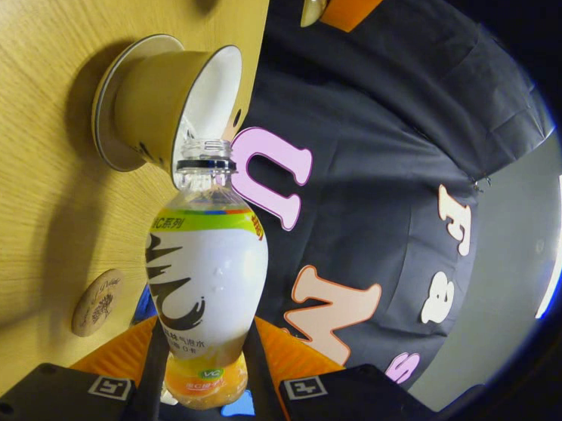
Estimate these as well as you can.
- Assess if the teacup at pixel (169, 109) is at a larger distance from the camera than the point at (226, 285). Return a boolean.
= False
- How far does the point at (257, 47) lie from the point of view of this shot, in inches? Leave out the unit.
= 18.7
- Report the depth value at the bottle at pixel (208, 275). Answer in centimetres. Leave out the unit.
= 10.0
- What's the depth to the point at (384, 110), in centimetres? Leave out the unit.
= 90.9
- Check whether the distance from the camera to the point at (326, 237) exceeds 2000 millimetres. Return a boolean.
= False
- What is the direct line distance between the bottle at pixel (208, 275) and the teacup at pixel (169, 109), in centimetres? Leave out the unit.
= 8.3
